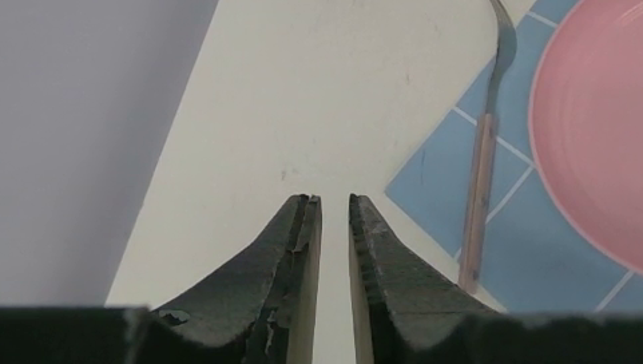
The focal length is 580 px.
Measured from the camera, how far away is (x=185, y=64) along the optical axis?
0.656 meters

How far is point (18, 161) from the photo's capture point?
1.795 ft

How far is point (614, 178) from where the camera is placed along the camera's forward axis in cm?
34.0

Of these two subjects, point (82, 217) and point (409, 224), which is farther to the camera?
point (82, 217)

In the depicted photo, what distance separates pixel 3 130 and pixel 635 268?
515mm

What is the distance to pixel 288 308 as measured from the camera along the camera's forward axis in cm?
8.5

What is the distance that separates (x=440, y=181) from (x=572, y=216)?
10.1cm

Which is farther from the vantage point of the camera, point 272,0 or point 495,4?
point 272,0

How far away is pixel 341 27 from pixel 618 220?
10.87 inches

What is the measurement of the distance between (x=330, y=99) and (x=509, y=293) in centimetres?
21.6

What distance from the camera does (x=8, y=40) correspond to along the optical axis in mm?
509

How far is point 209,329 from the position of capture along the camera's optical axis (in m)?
0.068

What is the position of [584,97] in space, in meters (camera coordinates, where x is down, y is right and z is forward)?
(-0.053, 0.165, 0.356)

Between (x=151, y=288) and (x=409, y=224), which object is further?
(x=151, y=288)

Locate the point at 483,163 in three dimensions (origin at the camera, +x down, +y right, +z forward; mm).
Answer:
(-13, 109, 390)

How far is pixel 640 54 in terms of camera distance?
0.343 meters

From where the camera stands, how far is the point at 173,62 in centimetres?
64.2

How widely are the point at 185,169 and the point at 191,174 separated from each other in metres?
0.012

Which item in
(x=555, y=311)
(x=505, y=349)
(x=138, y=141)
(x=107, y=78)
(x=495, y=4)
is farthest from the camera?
(x=138, y=141)

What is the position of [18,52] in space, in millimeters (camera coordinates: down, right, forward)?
(-116, -272, 517)

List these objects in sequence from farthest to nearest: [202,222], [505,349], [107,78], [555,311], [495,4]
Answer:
[107,78], [202,222], [495,4], [555,311], [505,349]

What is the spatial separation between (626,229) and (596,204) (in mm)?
22

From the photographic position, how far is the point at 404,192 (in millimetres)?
428
